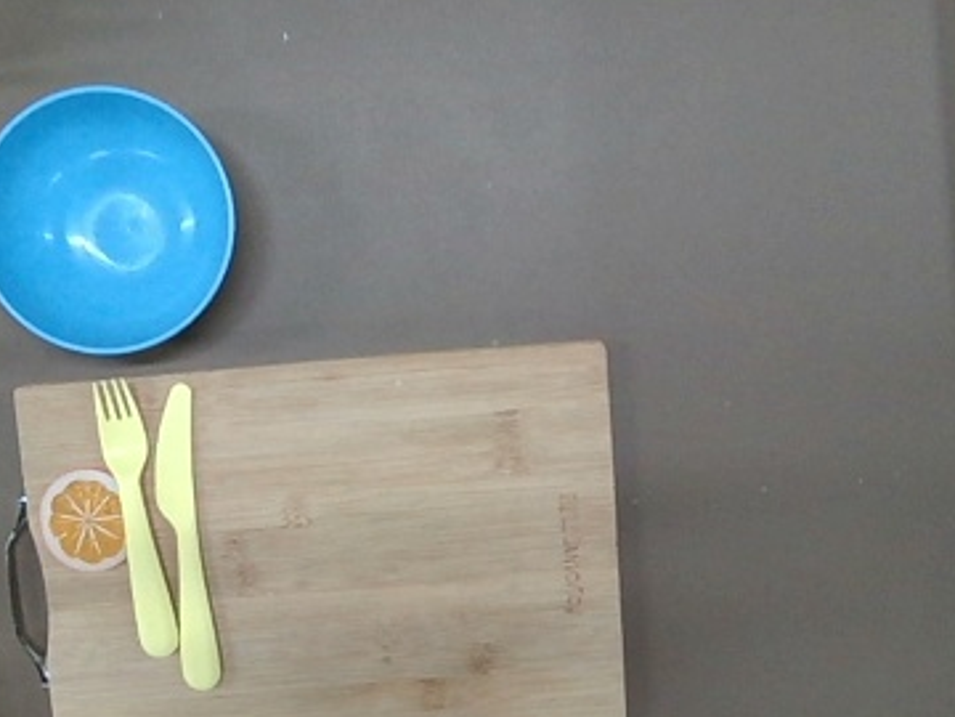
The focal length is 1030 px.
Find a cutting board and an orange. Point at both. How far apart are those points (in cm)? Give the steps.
Cutting board: at (409, 513), depth ≈ 57.3 cm
Orange: at (78, 508), depth ≈ 57.0 cm
Offset across the image ≈ 18.4 cm
Depth offset = 57.3 - 57.0 = 0.3 cm
Total distance = √(offset across the image² + depth offset²) = √(18.4² + 0.3²) = 18.4 cm
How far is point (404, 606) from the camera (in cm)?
57.9
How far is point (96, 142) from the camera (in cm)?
54.0
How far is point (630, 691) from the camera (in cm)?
59.7
